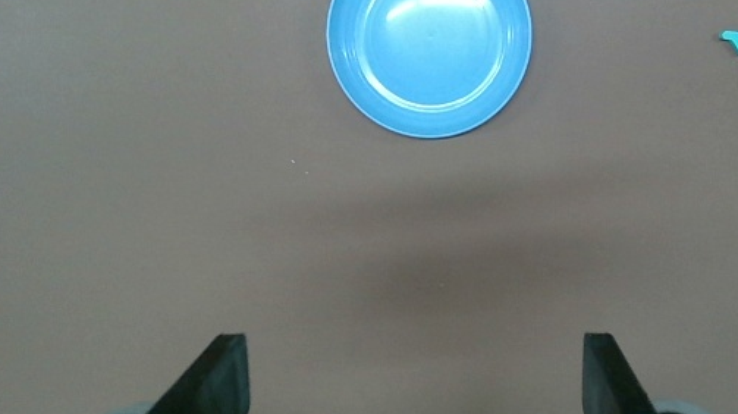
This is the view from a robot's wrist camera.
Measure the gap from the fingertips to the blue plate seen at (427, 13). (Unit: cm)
43.4 cm
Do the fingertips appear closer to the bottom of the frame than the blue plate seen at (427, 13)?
yes
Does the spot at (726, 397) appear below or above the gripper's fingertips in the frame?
below
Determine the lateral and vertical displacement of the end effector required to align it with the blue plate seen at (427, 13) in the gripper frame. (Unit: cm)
left by 1.6 cm and up by 14.2 cm
